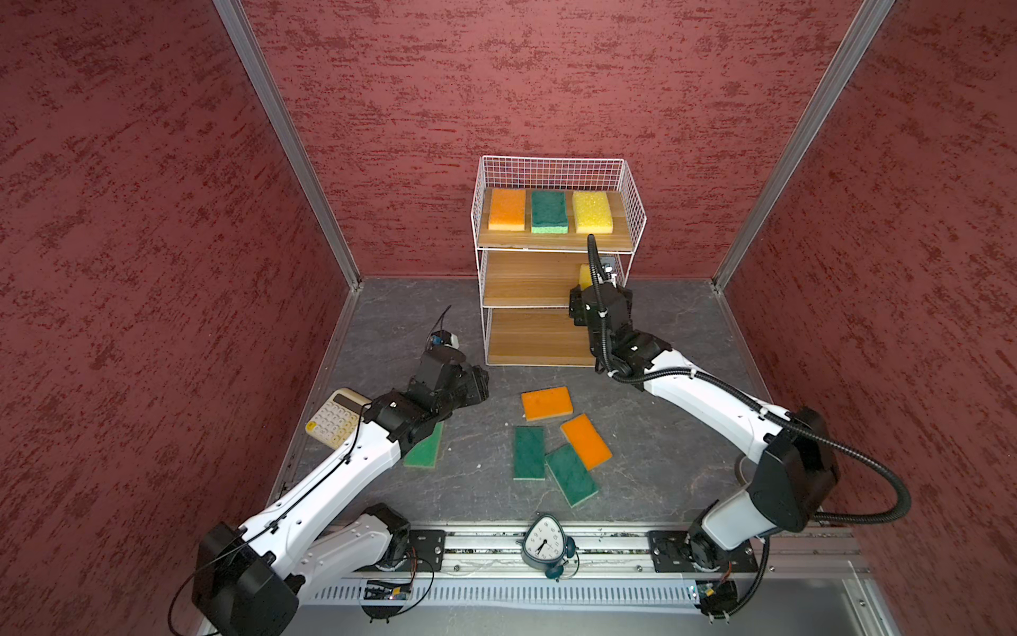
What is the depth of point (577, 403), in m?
0.972
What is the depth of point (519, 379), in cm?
101.0
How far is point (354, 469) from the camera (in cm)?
47.8
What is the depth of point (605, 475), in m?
0.858
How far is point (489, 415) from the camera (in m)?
0.947
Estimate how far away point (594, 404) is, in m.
0.968
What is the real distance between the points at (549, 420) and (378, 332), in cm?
55.2
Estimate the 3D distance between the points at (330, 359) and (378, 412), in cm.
65.9
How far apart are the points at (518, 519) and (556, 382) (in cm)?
33.8
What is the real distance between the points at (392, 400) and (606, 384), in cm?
61.2
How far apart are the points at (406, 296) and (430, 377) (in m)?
0.672
